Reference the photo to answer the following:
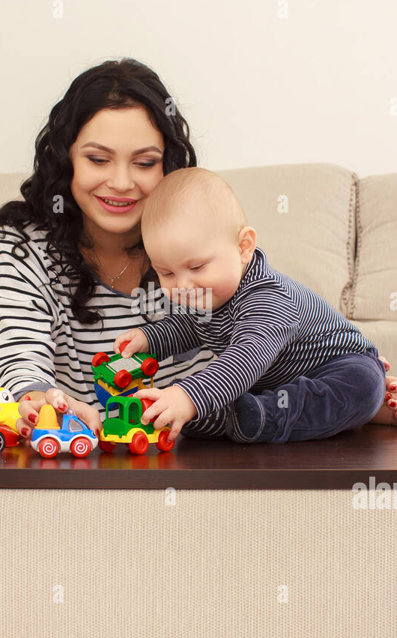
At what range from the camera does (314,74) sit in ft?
9.17

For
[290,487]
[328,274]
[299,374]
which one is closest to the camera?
[290,487]

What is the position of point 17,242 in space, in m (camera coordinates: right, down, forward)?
(-0.28, -0.12, 1.38)

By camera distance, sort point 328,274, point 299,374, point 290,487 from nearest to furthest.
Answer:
1. point 290,487
2. point 299,374
3. point 328,274

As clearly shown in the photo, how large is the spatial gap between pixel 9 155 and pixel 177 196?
1875 millimetres

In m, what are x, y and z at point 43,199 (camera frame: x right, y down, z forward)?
(-0.24, -0.19, 1.39)

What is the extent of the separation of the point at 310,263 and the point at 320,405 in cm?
125

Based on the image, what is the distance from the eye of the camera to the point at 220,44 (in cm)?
281

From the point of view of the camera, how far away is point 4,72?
113 inches

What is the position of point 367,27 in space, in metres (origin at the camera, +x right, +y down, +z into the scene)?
(0.52, -0.90, 2.78)

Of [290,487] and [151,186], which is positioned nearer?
[290,487]

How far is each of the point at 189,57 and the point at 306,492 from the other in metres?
2.13

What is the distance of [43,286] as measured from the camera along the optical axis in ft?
4.48

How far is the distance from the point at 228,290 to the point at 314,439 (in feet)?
0.74

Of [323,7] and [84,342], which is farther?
[323,7]

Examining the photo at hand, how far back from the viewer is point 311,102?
2.80m

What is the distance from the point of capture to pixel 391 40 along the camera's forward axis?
109 inches

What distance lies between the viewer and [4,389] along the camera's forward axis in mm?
1163

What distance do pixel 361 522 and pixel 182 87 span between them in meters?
2.12

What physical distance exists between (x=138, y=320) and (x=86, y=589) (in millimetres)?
547

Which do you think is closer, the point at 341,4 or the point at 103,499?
the point at 103,499

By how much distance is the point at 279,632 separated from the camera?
3.14 ft

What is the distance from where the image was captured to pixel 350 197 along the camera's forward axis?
101 inches
